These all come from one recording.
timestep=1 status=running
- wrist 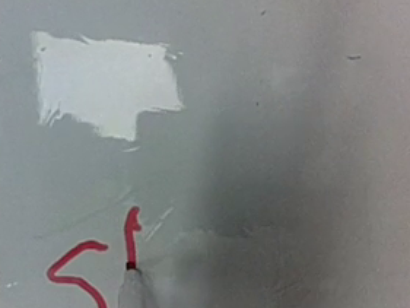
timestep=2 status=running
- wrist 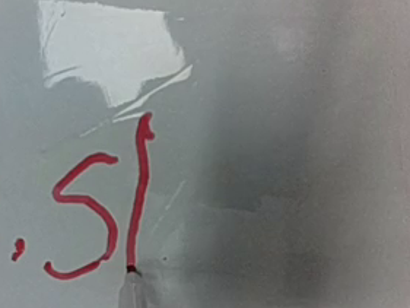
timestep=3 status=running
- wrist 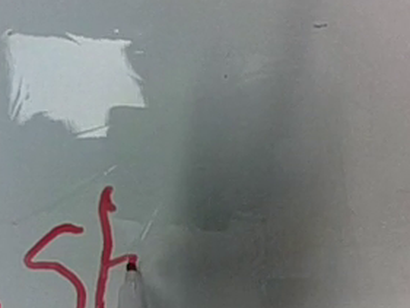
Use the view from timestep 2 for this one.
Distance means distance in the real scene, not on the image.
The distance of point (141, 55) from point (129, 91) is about 0.011m.
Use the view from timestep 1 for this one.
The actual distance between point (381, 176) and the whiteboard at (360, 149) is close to 0.010m.
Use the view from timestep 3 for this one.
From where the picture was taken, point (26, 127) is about 0.137m away.
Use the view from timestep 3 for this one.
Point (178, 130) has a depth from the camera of 0.139m.
